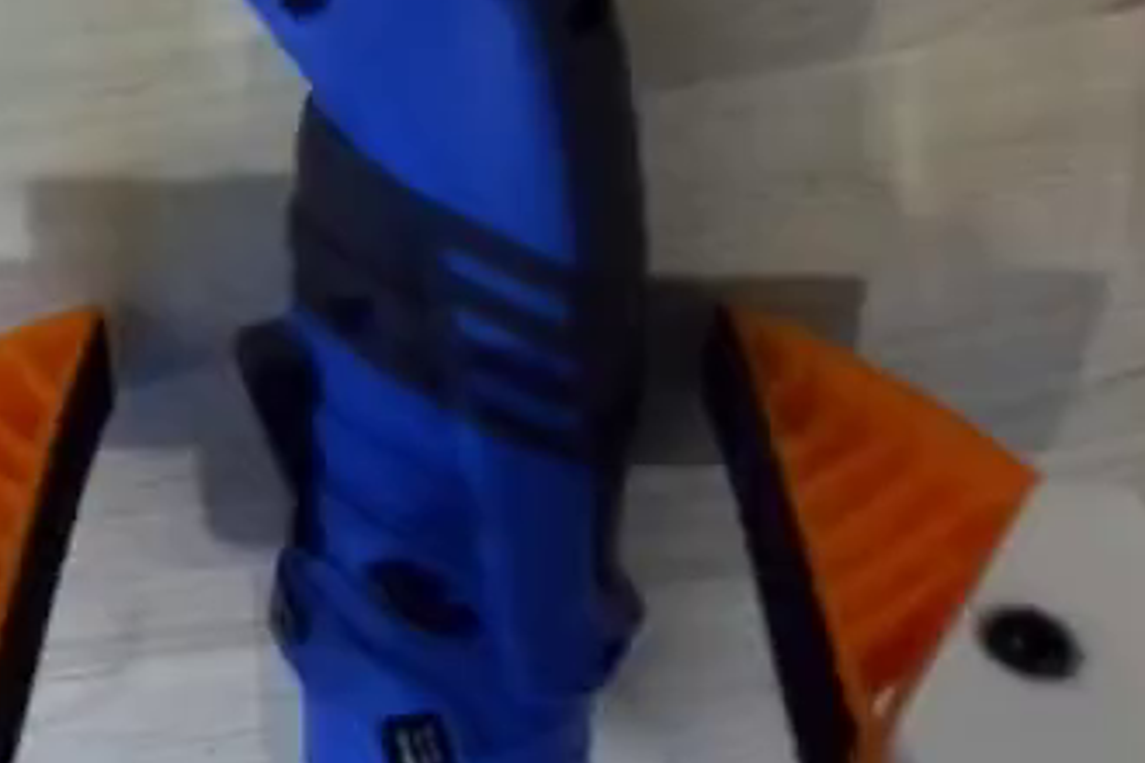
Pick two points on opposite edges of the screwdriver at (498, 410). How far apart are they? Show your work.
True span ≈ 5.2 cm
Edges: (258, 412), (637, 409)
Apparent span = √((637 − 258)² + (412 − 409)²) = 379 px
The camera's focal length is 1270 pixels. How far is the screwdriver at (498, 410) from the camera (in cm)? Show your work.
Depth = focal length × true span / apparent span = 1270 × 5.2 / 379 = 17.4 cm
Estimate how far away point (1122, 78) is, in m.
0.18
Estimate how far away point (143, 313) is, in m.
0.20
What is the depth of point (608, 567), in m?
0.18
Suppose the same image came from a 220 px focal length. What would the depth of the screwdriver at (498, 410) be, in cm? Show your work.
Depth = focal length × true span / apparent span = 220 × 5.2 / 379 = 3.0 cm
